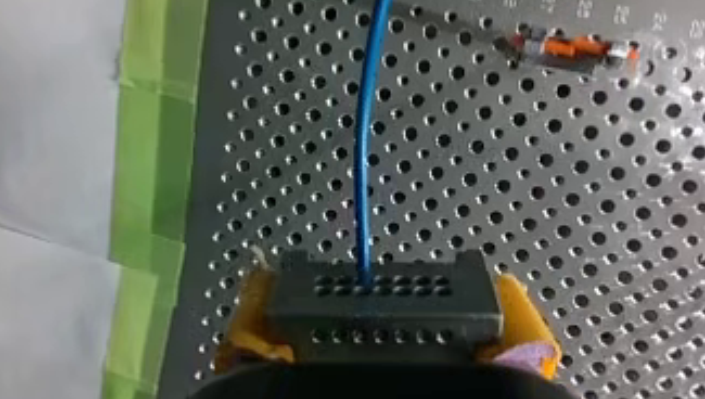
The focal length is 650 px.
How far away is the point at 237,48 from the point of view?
0.397 meters

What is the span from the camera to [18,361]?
0.483 metres

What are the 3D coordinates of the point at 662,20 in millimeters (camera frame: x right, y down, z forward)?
(167, -96, 349)

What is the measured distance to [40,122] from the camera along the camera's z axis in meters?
0.431

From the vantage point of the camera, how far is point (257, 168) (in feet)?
1.345

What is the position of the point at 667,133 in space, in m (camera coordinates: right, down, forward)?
(0.176, -0.037, 0.361)

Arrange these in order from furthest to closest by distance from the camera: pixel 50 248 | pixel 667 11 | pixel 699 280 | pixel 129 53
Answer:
1. pixel 50 248
2. pixel 129 53
3. pixel 699 280
4. pixel 667 11

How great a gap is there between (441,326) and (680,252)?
1.028 feet

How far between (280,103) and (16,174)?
0.190m

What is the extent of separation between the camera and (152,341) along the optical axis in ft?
1.480

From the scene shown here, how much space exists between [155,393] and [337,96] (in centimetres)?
24.5

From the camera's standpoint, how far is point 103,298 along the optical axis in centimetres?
45.2

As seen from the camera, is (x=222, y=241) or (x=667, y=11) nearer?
(x=667, y=11)

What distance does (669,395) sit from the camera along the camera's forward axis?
39.2cm

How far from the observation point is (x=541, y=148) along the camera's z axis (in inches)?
14.77

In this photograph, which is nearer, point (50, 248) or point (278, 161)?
point (278, 161)

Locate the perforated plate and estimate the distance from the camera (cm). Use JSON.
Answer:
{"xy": [673, 250], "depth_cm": 37.6}

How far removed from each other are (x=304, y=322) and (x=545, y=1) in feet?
0.983
